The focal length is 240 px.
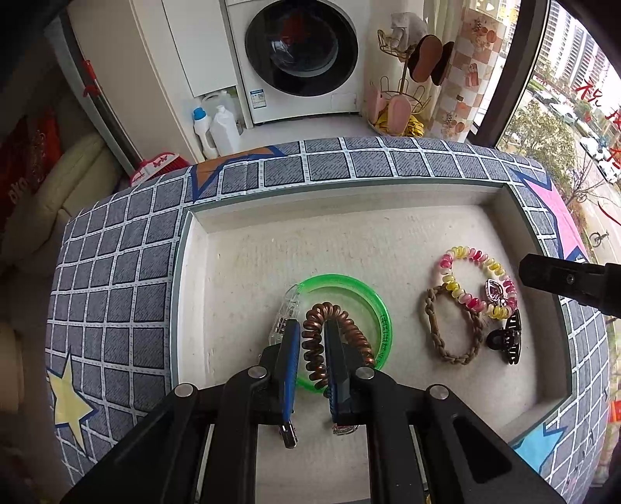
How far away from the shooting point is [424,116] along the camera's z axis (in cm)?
100.1

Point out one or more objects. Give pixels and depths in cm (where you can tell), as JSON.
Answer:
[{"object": "white tray", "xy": [241, 255], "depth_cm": 18.2}, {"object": "washing machine", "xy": [299, 50]}, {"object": "green bangle", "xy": [382, 310]}, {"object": "pink-and-yellow spiral tie", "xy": [465, 255]}, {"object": "braided brown band", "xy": [433, 325]}, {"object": "heart charm", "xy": [495, 291], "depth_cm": 15.1}]

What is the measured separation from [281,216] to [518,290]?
220mm

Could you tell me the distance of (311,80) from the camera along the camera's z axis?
2.646 ft

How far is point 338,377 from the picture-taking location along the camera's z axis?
7.8 centimetres

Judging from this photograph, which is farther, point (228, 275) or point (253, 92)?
point (253, 92)

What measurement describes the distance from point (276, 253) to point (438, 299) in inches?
4.99

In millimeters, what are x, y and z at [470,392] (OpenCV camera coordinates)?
(114, 92, 127)

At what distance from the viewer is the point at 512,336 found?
12.4 cm

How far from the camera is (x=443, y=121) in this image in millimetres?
711

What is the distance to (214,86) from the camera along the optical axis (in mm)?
856

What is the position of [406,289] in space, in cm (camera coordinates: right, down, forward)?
(6.7, 1.8, 16.3)

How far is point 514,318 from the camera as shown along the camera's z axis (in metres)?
0.130

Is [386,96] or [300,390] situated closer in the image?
[300,390]

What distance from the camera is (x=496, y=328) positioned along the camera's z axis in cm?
14.4

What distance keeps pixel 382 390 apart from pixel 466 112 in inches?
39.14

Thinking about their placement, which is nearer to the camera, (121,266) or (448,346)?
(448,346)

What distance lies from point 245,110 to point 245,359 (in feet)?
4.187
